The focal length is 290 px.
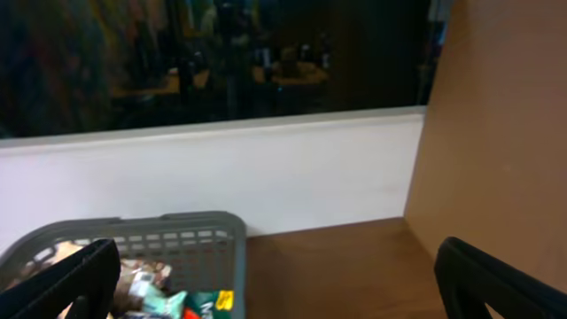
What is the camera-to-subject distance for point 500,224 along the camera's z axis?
0.60 meters

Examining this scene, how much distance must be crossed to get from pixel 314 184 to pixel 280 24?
777mm

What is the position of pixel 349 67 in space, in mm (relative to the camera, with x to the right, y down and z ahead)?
(331, -437, 1386)

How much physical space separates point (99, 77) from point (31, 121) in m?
0.37

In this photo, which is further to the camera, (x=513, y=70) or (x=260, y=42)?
(x=260, y=42)

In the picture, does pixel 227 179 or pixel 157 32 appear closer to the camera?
pixel 227 179

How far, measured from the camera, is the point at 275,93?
4.551 feet

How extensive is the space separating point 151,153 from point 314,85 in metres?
0.89

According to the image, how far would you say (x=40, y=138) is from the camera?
2.400ft

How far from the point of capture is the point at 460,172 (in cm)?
69.8

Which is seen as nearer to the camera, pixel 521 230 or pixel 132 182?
pixel 521 230

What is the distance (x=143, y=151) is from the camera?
0.74 meters

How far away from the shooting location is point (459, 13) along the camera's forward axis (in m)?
0.65

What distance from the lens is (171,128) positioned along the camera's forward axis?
760 millimetres

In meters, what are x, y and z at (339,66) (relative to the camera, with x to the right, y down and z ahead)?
(0.282, -0.443, 1.377)

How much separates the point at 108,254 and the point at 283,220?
2.833ft

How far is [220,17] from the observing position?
3.970 feet

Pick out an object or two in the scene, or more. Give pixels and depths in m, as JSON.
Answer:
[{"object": "white wall", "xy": [266, 177], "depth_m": 0.835}]
